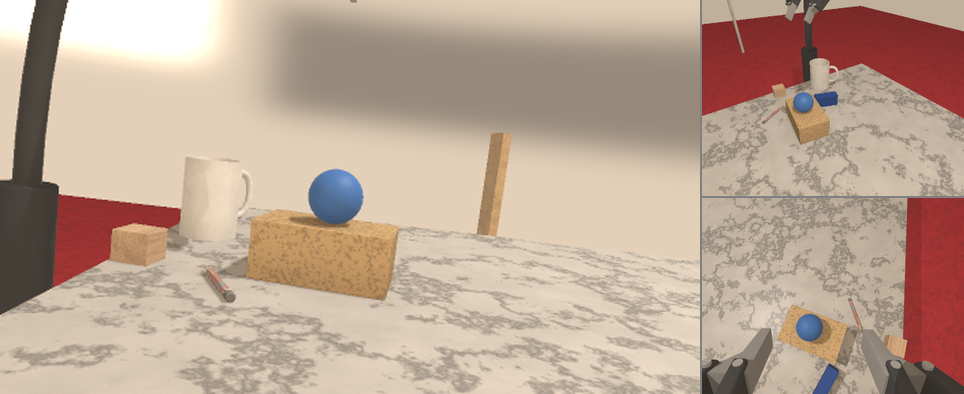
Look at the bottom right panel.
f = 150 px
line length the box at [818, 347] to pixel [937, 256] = 1364 mm.
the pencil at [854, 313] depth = 398 mm.
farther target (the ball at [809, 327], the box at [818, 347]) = The box.
